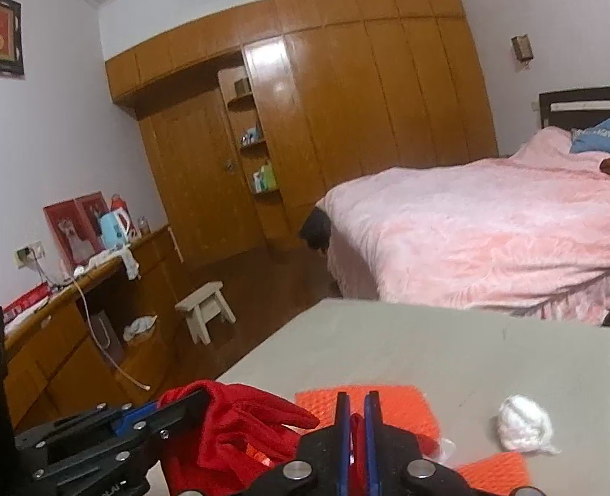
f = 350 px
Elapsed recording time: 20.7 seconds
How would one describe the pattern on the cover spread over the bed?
The cover has a soft, mottled pattern in pink and whitish tones.
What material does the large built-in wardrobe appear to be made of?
Varnished brown wood
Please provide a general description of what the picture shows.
The picture shows a bedroom with a pink-covered bed, wooden furniture and a small stool, seen beyond a pale surface on which red and orange cloth items and a white wad lie near a black gripper.
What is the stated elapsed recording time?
20.7 seconds
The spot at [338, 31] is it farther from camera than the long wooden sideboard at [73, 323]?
Yep.
